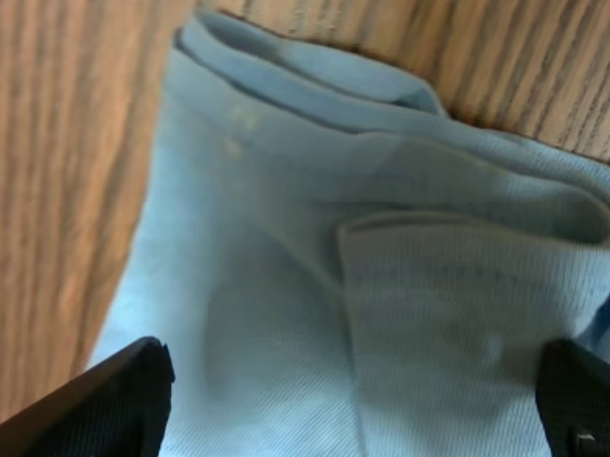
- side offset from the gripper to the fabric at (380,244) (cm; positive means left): -0.6
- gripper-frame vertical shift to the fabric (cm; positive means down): -1.7
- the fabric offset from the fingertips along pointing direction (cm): 1.6
